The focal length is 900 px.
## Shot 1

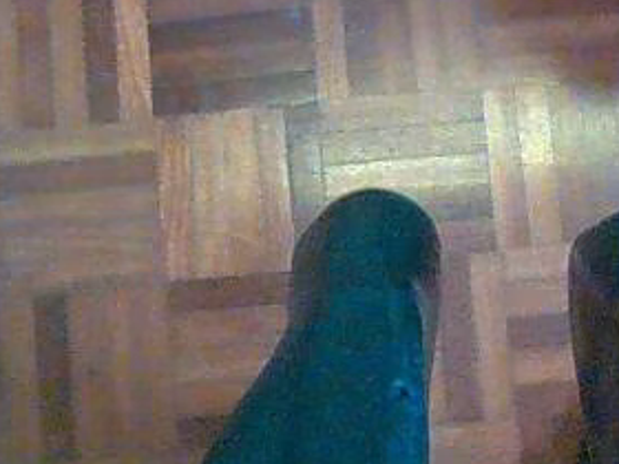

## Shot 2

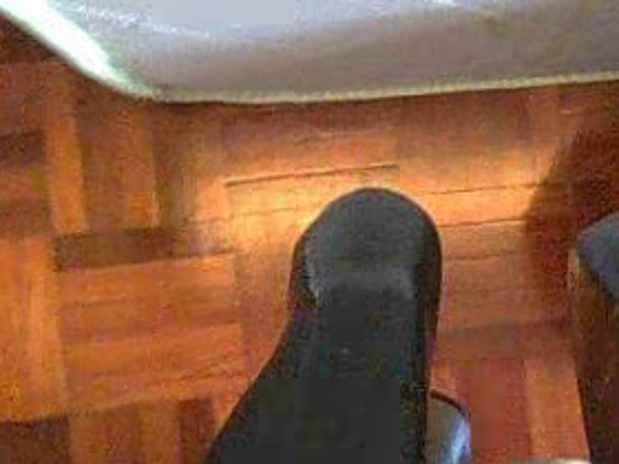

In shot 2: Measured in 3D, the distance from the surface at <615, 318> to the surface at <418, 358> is 1.9 cm.
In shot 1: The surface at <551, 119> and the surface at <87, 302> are 35.3 cm apart.
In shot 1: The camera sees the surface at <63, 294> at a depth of 66.6 cm.
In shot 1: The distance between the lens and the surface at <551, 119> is 62.5 cm.
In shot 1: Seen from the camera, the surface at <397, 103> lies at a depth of 63.9 cm.
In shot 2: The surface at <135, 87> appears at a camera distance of 57.4 cm.
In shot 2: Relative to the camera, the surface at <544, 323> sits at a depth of 65.0 cm.
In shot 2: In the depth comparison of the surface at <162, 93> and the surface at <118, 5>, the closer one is the surface at <118, 5>.
